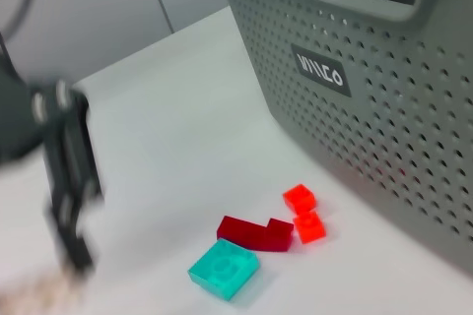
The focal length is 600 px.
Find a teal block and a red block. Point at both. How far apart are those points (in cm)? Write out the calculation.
Teal block: at (223, 271), depth ≈ 36.0 cm
Red block: at (300, 198), depth ≈ 39.3 cm
Gap in the image plane ≈ 6.4 cm
Depth gap = 39.3 - 36.0 = 3.3 cm
Total distance = √(gap in the image plane² + depth gap²) = √(6.4² + 3.3²) = 7.2 cm
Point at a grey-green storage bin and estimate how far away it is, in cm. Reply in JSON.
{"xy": [395, 92], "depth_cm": 27.5}
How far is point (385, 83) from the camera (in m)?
0.28
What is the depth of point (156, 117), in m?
0.58
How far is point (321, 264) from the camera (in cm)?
35.5
